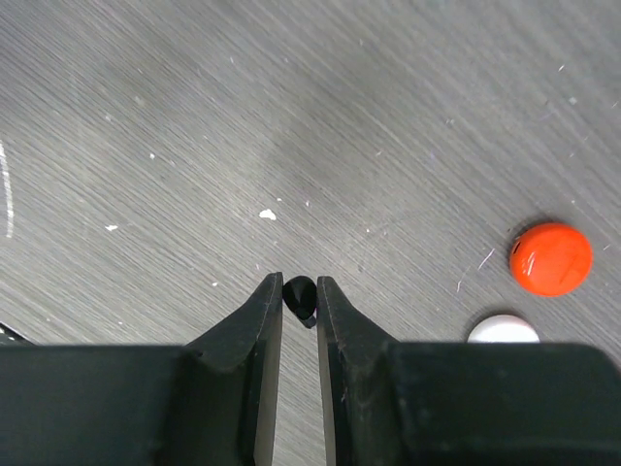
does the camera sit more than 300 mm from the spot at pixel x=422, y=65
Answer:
no
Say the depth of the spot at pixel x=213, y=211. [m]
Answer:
approximately 0.253 m
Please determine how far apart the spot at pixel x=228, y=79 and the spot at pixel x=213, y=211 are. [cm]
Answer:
approximately 8.3 cm
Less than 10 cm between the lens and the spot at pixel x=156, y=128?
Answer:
no
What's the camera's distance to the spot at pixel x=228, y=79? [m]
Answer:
approximately 0.230 m
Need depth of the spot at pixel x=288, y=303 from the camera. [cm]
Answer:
approximately 14.5 cm
